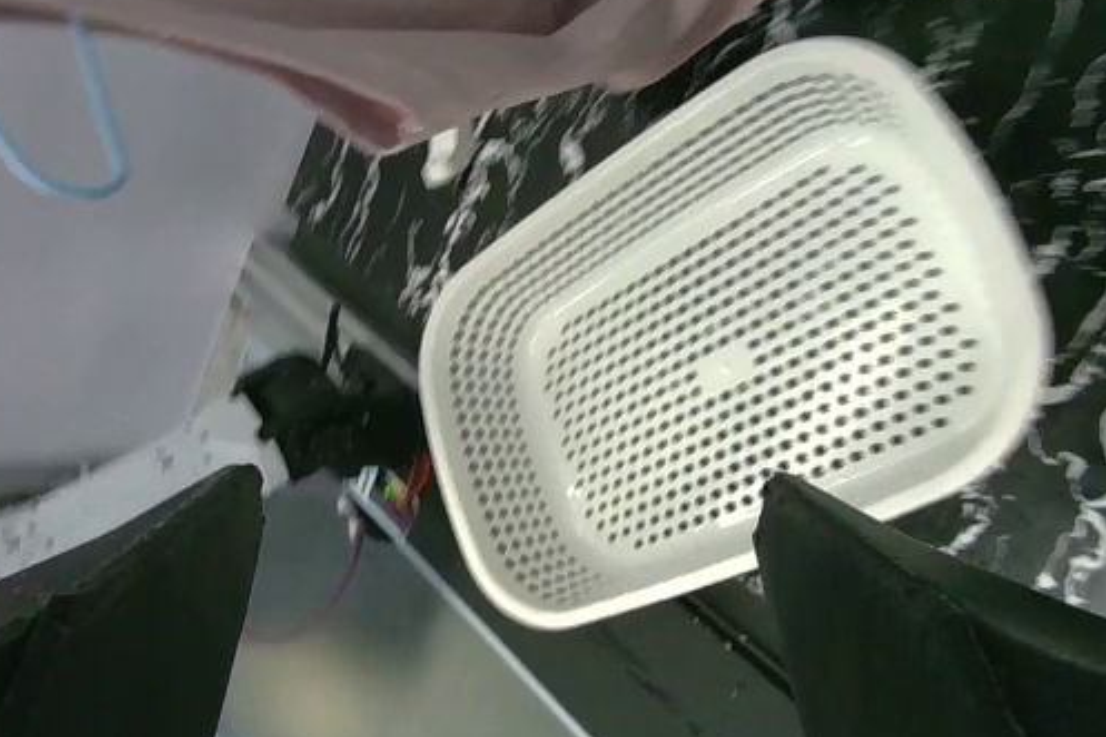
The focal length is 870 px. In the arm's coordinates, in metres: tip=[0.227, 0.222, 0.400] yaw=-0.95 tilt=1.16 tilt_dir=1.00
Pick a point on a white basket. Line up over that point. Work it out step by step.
White basket: pixel (786, 286)
Spot straight below the gripper: (961, 485)
Offset right in the image ≈ -0.106 m
Offset up in the image ≈ 0.120 m
Image right, in the arm's axes = (cos(yaw), sin(yaw)) = (cos(-0.95), sin(-0.95)) = (0.582, -0.813)
Image up, in the arm's axes = (-sin(yaw), cos(yaw)) = (0.813, 0.582)
Move = offset right · image right + offset up · image up = -0.106 · (0.582, -0.813) + 0.120 · (0.813, 0.582) = (0.036, 0.156) m
Target = tip + move = (0.227, 0.222) + (0.036, 0.156) = (0.263, 0.378) m
Length of the move = √(0.036² + 0.156²) = 0.160 m
Lined up before the move (within 0.02 m)? 0.160 ≥ 0.02, so no
